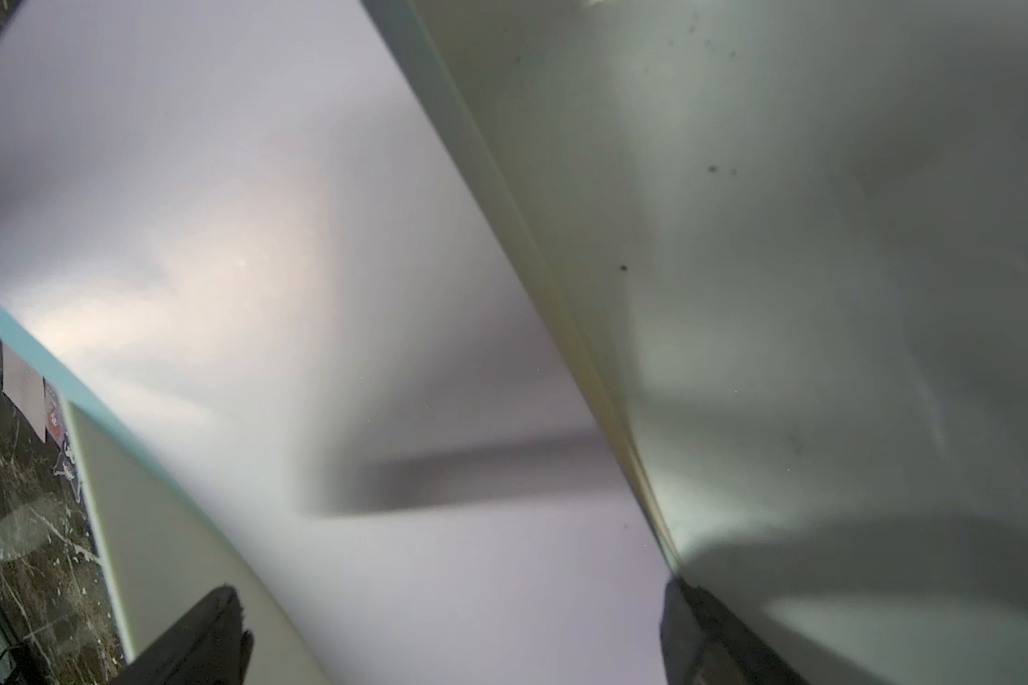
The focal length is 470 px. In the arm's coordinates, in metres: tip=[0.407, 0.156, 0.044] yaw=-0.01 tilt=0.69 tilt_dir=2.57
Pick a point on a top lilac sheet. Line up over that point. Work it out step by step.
Top lilac sheet: at (260, 269)
Spot straight below the gripper: (492, 567)
Gap right in the image ≈ -0.031 m
Gap up in the image ≈ 0.063 m
Image right, in the arm's axes = (cos(yaw), sin(yaw)) = (cos(-0.01), sin(-0.01)) = (1.000, -0.010)
Image up, in the arm's axes = (-sin(yaw), cos(yaw)) = (0.010, 1.000)
Move = gap right * image right + gap up * image up = -0.031 * (1.000, -0.010) + 0.063 * (0.010, 1.000) = (-0.030, 0.063) m
Goal = tip + move = (0.407, 0.156) + (-0.030, 0.063) = (0.377, 0.219) m
Length of the move = sqrt((-0.030)^2 + 0.063^2) = 0.070 m
Lined up before the move (within 0.02 m)? 0.070 >= 0.02, so no
